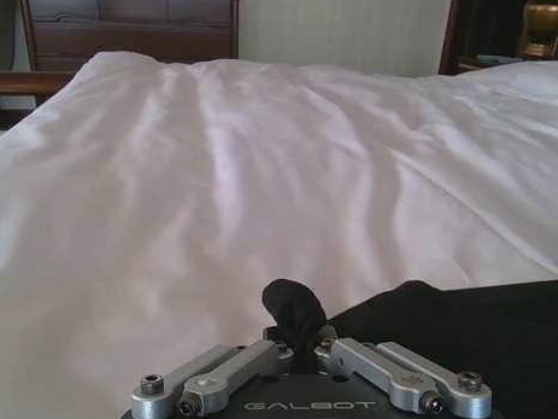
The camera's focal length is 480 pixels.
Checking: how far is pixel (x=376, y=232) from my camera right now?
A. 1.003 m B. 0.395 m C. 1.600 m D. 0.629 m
B. 0.395 m
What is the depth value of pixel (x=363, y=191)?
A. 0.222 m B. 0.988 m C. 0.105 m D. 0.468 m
D. 0.468 m
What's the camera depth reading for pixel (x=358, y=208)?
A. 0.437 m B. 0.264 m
A. 0.437 m
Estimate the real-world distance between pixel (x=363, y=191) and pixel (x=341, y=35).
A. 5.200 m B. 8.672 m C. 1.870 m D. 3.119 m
D. 3.119 m
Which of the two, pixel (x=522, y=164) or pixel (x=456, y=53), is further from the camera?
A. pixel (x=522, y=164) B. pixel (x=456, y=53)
B. pixel (x=456, y=53)
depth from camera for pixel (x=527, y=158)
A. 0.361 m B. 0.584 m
B. 0.584 m
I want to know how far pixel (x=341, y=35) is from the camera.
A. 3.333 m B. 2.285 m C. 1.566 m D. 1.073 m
A. 3.333 m
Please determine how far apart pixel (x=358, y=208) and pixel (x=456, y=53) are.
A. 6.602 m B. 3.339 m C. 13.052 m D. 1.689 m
B. 3.339 m
